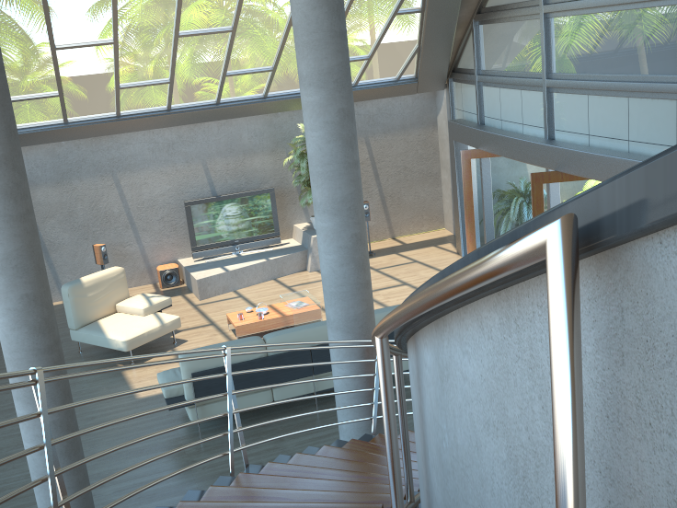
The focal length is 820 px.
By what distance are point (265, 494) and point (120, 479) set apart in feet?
13.5

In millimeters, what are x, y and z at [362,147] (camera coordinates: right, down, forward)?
(447, -1951, 14992)

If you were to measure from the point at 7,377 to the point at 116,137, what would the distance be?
11492mm

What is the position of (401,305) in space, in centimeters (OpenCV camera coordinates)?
(14, 11, 177)

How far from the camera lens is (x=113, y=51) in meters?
10.5

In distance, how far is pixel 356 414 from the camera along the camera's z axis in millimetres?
6392

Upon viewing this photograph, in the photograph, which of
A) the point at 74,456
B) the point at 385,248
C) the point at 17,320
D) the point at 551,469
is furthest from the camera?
the point at 385,248

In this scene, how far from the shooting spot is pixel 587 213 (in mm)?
1106

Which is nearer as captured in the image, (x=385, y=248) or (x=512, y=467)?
(x=512, y=467)

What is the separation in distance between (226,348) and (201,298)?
852 cm

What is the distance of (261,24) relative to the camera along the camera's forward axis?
425 inches

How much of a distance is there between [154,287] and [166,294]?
1.82 ft

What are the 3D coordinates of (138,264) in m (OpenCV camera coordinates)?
(-3.46, 0.18, 14.09)

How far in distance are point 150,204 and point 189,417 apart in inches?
253

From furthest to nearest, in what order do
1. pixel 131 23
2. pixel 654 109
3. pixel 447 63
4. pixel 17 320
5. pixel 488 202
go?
pixel 447 63 → pixel 488 202 → pixel 131 23 → pixel 654 109 → pixel 17 320

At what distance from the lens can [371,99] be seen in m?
13.9

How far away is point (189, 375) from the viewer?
8.11m

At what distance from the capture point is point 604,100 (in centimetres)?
905

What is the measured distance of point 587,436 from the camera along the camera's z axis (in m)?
1.28

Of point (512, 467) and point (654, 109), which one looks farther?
point (654, 109)

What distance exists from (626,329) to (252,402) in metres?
7.53

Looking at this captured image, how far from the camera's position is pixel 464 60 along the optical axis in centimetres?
1322

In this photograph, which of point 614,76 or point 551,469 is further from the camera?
point 614,76
